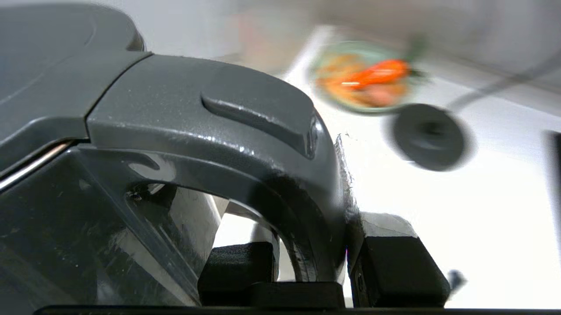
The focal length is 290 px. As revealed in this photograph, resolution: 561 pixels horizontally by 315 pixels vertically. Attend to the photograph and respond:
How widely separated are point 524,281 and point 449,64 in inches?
15.93

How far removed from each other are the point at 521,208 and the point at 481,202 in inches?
2.44

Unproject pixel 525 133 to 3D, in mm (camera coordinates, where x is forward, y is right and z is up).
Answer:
(527, 457, 54)

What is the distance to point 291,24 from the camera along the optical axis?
65.6 cm

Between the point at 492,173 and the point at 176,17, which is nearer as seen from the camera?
the point at 492,173

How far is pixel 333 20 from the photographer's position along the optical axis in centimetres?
65.6

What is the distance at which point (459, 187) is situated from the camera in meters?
0.456

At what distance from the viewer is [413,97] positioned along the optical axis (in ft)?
1.851

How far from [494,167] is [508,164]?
0.028 meters

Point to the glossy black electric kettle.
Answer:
(197, 110)

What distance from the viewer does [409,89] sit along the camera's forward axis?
571mm

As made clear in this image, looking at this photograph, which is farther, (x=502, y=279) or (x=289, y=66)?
(x=289, y=66)

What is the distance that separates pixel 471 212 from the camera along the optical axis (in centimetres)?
43.1

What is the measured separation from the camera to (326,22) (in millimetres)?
663

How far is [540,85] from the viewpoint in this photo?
0.543m

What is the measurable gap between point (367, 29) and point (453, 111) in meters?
0.252

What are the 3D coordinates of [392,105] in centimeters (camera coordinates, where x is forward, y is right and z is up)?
(52.8, 20.7, 10.5)

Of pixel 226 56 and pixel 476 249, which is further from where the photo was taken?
pixel 226 56
